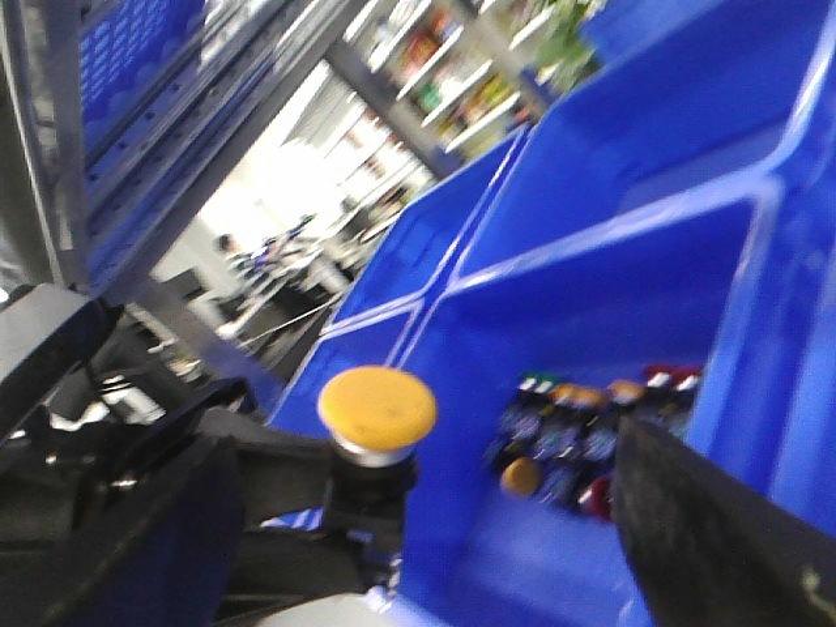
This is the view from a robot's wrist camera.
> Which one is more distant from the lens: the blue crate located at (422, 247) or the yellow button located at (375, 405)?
the blue crate
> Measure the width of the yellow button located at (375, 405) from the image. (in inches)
1.5 inches
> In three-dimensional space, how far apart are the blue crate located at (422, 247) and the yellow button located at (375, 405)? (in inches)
40.7 inches
